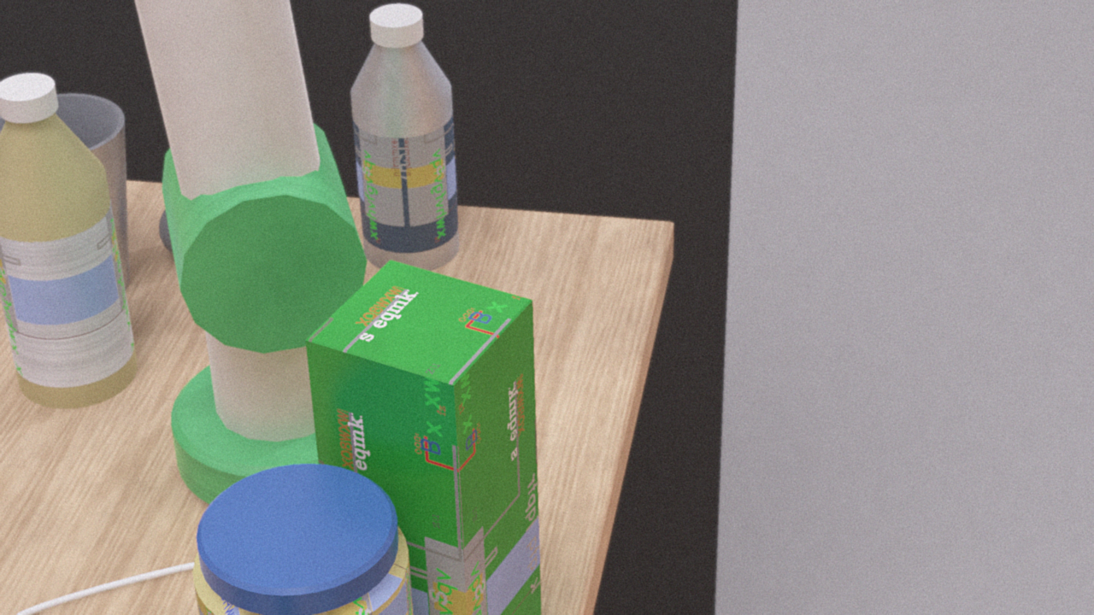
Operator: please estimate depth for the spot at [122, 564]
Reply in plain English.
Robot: Around 1.02 meters.
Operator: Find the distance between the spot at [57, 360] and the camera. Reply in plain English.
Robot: Somewhere near 1.11 meters.
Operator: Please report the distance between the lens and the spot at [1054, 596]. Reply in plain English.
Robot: Estimated at 2.26 meters.
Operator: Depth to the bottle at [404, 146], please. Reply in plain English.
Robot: 1.18 meters.
